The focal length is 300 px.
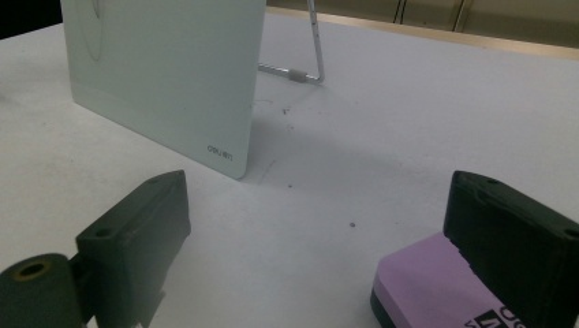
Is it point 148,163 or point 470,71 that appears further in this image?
point 470,71

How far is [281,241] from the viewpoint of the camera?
160 millimetres

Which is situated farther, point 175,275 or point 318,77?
point 318,77

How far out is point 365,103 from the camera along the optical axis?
0.258m

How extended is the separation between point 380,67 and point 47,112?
324mm

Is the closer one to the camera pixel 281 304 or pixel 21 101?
pixel 281 304

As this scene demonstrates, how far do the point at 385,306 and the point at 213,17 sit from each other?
0.560ft

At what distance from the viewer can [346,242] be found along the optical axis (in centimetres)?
15.7

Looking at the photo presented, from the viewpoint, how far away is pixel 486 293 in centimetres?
10.6

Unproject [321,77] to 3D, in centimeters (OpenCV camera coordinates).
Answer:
(3.0, -8.1, 27.7)

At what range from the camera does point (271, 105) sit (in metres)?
0.262

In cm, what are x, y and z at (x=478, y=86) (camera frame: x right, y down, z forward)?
(17.3, -7.0, 26.9)

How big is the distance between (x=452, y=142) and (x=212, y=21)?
18.1 centimetres

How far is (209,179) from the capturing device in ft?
0.645

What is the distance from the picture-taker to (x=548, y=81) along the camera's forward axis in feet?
0.890

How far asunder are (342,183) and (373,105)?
98mm

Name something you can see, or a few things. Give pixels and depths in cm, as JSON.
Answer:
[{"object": "eraser", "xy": [437, 287], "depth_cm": 10.9}]

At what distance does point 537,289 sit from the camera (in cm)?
6.4
